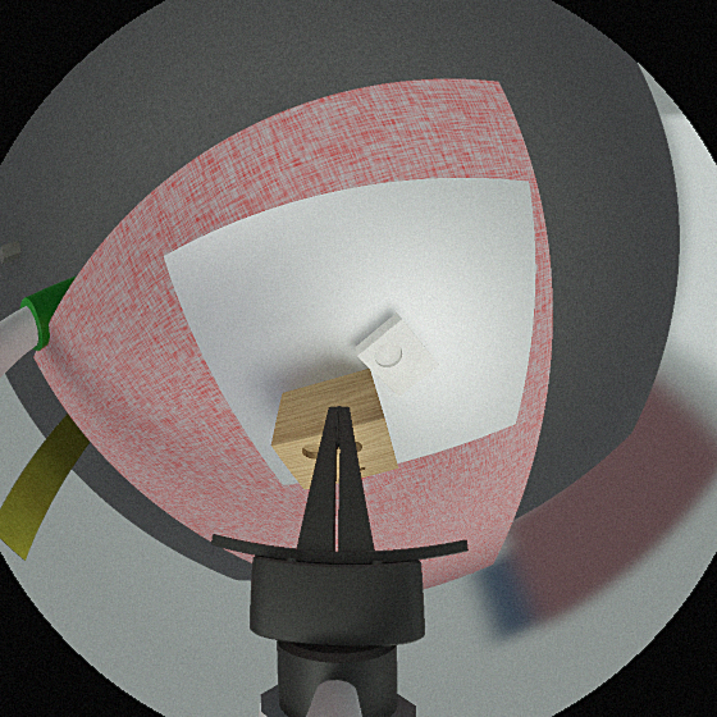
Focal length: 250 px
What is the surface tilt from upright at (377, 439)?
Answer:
about 90 deg
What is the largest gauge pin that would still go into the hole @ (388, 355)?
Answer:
about 26 mm
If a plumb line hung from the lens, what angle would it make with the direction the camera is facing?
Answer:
about 29 deg
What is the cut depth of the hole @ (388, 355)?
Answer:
about 5 mm
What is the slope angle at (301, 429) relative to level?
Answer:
about 90 deg
